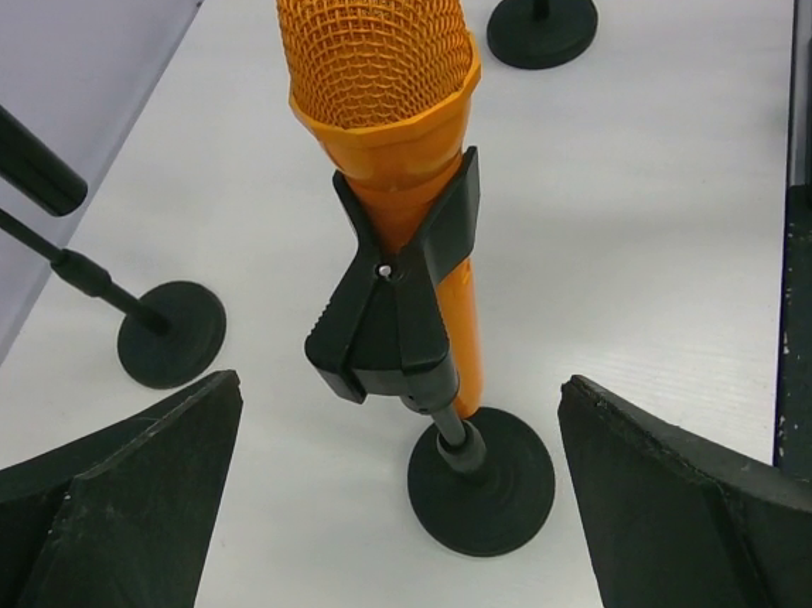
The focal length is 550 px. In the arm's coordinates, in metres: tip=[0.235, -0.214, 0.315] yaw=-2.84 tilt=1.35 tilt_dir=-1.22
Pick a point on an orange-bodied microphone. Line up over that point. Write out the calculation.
Orange-bodied microphone: at (382, 57)
Going straight down, the gripper lands at: (395, 390)
Error right in the picture ≈ 0.013 m (as if seen from straight overhead; perspective puts the point's pixel left of the landing spot)
Error up in the picture ≈ 0.055 m
Picture right, in the arm's axes = (cos(yaw), sin(yaw)) = (cos(-2.84), sin(-2.84)) = (-0.955, -0.297)
Picture up, in the arm's axes = (-sin(yaw), cos(yaw)) = (0.297, -0.955)
Move = error right × picture right + error up × picture up = 0.013 × (-0.955, -0.297) + 0.055 × (0.297, -0.955) = (0.004, -0.056) m
Goal = tip + move = (0.235, -0.214) + (0.004, -0.056) = (0.239, -0.270) m
Length of the move = √(0.004² + (-0.056)²) = 0.056 m
Lined up before moving (within 0.02 m)? 0.056 ≥ 0.02, so no
